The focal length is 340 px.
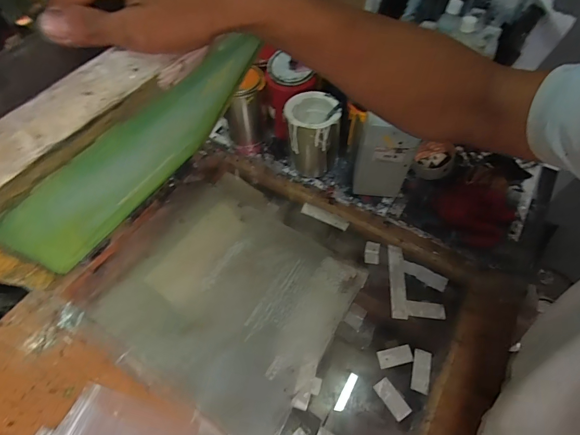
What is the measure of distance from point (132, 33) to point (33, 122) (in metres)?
0.084

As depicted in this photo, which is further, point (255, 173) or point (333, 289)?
point (255, 173)

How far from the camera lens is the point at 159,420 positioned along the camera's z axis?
0.507 metres

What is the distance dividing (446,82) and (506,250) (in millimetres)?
486

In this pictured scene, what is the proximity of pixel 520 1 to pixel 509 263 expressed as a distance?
51.9cm

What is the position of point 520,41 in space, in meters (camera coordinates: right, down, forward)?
(0.493, -0.376, 0.734)

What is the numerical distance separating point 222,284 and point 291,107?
0.375 m

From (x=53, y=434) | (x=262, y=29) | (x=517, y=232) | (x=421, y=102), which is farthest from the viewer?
(x=517, y=232)

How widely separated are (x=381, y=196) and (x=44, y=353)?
666mm

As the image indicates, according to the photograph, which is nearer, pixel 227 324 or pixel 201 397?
pixel 201 397

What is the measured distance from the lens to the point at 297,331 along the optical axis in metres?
0.579

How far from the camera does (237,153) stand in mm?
791

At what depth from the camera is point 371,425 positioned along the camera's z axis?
50.2 cm

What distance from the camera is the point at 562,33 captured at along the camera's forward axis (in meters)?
0.678

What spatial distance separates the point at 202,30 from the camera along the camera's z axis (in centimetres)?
23.4

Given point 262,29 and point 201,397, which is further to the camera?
point 201,397

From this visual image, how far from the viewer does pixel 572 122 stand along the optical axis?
0.265m

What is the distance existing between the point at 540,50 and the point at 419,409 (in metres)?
0.743

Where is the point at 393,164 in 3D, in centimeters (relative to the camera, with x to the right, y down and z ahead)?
(19.2, -9.9, 63.4)

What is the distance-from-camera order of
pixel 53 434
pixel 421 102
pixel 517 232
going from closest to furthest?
pixel 421 102 < pixel 53 434 < pixel 517 232

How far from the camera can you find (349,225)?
0.687m

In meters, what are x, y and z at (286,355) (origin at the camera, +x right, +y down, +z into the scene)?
(-0.005, 0.223, 0.554)

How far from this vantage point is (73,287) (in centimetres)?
61.4
